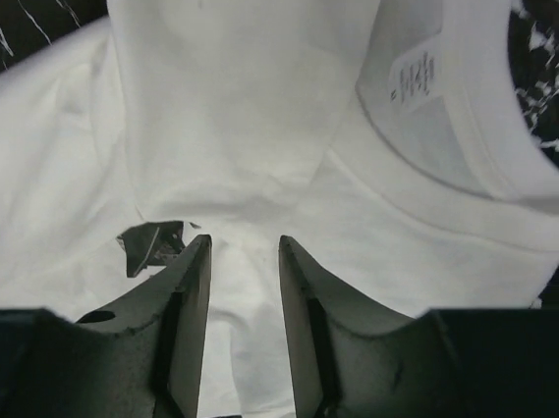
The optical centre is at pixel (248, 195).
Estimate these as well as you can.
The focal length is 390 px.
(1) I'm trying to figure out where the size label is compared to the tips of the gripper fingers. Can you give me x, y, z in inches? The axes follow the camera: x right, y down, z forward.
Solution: (3.0, -2.9, 0.8)
